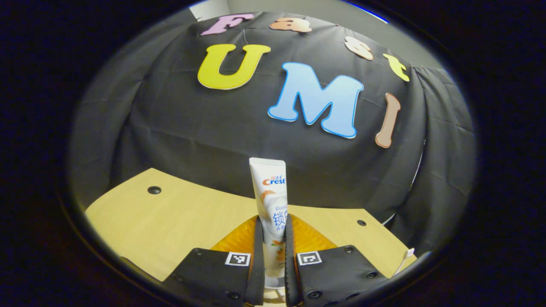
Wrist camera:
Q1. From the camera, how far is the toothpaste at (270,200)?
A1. Roughly 108 mm

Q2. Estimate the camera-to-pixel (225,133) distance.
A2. Roughly 497 mm

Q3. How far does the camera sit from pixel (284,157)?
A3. Roughly 531 mm

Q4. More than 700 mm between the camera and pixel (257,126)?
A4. No

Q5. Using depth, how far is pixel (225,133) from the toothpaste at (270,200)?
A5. Roughly 455 mm

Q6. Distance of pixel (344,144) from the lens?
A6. Roughly 532 mm

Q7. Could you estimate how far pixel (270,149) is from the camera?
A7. Roughly 522 mm

